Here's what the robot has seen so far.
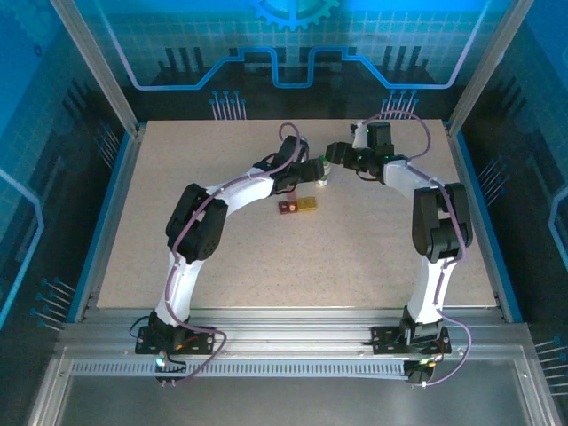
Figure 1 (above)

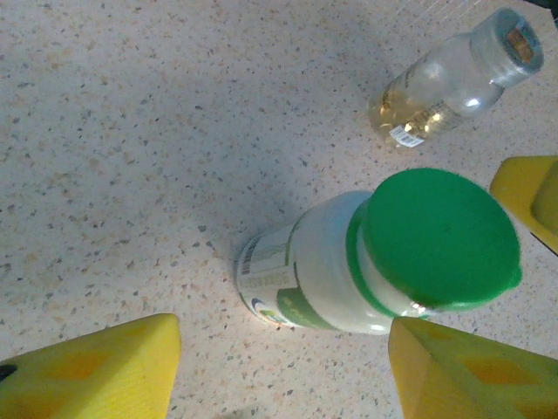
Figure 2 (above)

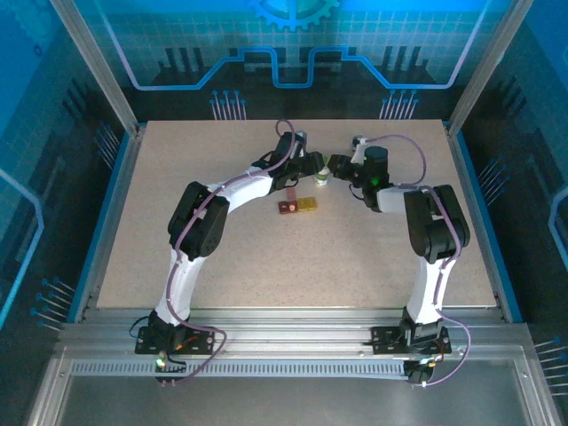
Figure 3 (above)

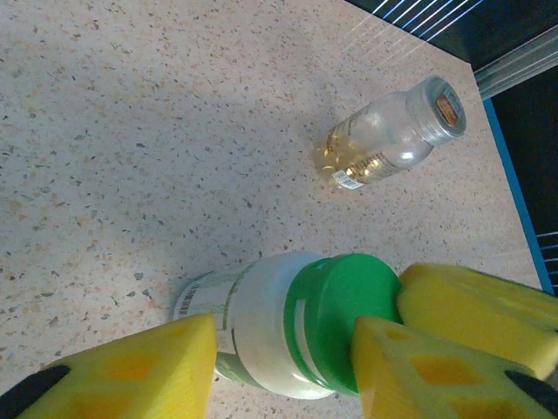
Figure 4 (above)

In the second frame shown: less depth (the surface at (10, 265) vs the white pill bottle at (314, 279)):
The white pill bottle at (314, 279)
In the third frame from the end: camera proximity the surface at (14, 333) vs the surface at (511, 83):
The surface at (14, 333)
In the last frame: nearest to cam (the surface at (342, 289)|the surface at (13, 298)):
The surface at (342, 289)
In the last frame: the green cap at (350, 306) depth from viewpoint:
101 millimetres
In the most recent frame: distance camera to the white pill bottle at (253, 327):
117 millimetres
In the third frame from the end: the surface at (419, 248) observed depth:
86 millimetres
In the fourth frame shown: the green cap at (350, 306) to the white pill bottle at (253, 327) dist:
36 millimetres
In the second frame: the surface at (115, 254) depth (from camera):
156 millimetres
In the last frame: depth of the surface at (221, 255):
194 millimetres
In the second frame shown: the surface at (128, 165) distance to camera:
168 millimetres
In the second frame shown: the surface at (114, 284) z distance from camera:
153 millimetres
